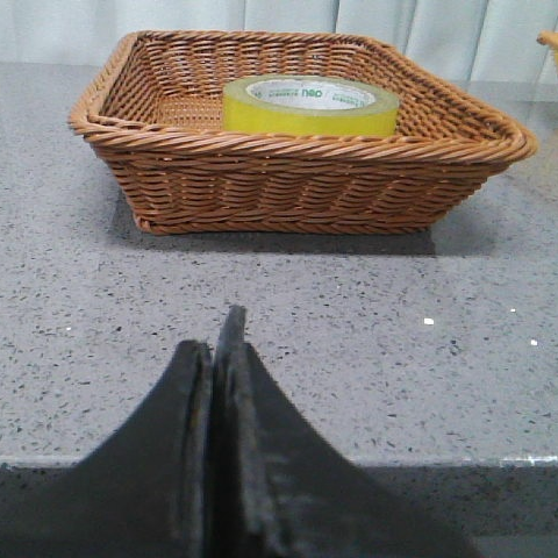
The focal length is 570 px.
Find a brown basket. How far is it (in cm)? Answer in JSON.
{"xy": [297, 187], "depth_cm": 29.0}
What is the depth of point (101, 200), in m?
0.358
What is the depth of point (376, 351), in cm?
23.6
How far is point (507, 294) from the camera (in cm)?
28.1
